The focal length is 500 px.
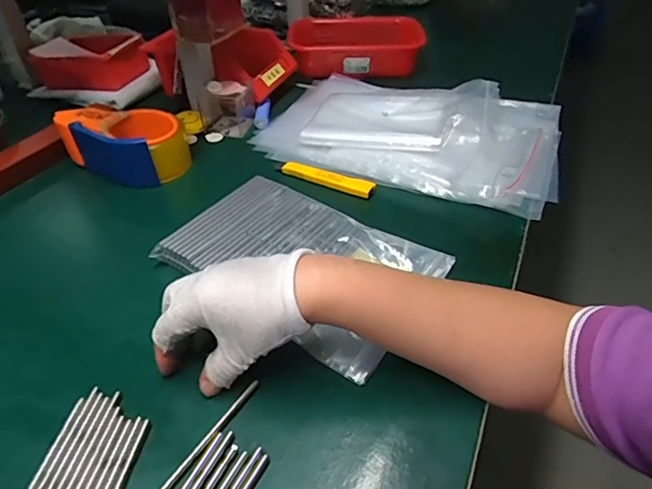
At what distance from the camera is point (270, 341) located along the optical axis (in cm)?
33.9

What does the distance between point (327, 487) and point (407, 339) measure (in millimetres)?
107

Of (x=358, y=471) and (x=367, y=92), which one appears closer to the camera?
(x=358, y=471)

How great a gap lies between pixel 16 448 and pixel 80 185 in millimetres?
329

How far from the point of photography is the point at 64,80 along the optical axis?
2.430 ft

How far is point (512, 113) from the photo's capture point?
0.638 metres

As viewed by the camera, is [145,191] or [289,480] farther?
[145,191]

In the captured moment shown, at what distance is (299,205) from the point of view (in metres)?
0.511

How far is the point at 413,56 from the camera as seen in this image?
0.752 meters

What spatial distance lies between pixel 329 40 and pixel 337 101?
0.272 metres

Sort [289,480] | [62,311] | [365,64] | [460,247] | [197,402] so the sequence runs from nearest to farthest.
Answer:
[289,480]
[197,402]
[62,311]
[460,247]
[365,64]

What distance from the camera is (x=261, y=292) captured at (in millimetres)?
327

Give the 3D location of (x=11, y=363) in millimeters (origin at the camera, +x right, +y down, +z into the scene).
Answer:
(-247, 93, 401)

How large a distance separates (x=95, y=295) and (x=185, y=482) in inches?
8.19

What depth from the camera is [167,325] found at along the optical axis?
0.358 meters

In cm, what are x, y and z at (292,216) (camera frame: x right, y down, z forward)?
(-3.4, -2.8, 50.0)

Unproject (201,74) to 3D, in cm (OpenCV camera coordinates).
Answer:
(-16.1, -22.1, 65.0)

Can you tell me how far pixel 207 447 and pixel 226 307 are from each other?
96mm

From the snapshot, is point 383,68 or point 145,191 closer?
point 145,191

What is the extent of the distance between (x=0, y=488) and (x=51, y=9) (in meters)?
1.088

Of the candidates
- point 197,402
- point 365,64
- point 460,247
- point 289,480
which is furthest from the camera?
point 365,64

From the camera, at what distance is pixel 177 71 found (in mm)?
664

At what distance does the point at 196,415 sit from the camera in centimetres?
36.1
